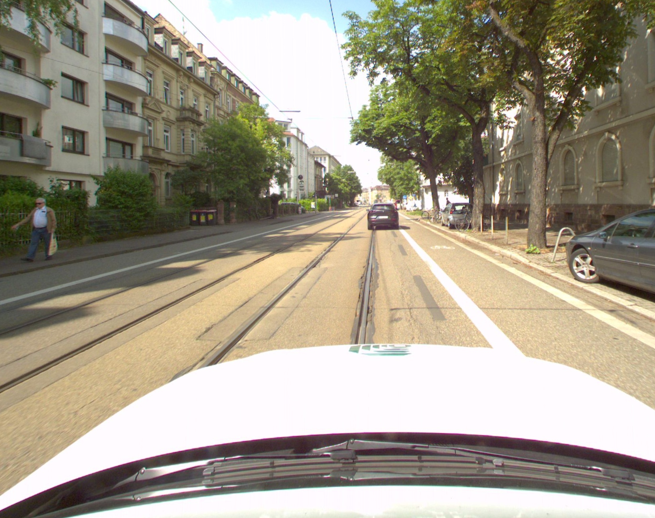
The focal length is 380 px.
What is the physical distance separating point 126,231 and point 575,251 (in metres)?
18.2

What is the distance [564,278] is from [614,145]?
30.2ft

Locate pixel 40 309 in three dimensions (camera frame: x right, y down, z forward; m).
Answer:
(-4.28, 0.69, 6.60)

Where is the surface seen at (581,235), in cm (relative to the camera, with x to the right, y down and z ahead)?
(490, -42, 685)

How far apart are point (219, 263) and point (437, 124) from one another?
1583 centimetres

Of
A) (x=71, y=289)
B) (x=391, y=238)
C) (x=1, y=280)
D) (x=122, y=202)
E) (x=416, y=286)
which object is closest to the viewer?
(x=416, y=286)

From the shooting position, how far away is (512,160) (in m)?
22.6

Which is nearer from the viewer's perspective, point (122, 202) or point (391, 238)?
point (391, 238)

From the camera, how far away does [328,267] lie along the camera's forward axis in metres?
9.51

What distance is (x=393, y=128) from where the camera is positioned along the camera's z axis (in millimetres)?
27818

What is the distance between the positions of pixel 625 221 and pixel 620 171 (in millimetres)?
8848

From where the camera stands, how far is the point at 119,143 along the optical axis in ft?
88.5

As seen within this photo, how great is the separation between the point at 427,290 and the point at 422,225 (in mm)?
20569

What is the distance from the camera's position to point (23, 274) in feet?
33.4

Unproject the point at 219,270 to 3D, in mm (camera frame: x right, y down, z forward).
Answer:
(-2466, 200, 9526)

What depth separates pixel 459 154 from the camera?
32894 mm

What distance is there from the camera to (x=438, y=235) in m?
17.7

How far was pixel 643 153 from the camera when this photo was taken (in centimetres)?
1098

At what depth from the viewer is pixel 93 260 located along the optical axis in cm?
1248

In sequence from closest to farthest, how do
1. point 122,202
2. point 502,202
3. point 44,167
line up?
point 122,202 → point 44,167 → point 502,202

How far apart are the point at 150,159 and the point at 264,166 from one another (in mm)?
8230

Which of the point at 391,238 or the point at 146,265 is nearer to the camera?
the point at 146,265
